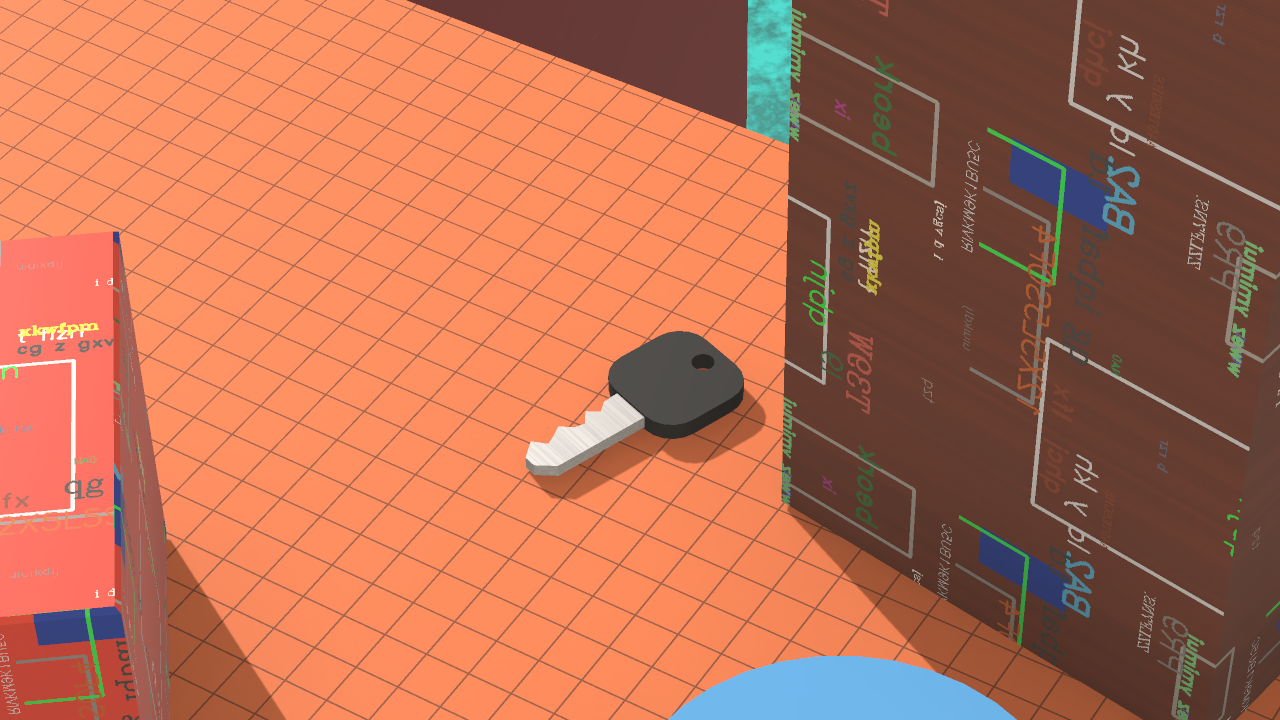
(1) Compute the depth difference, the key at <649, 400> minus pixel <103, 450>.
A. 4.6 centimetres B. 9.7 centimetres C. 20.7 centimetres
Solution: B.
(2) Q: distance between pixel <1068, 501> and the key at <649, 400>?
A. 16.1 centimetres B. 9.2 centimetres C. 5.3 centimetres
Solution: B.
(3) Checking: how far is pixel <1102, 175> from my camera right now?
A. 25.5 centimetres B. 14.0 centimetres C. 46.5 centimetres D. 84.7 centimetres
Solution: C.
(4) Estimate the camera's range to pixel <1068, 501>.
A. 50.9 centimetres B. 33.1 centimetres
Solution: A.
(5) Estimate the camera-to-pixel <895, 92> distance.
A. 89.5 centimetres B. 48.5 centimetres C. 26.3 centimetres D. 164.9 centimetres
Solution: B.
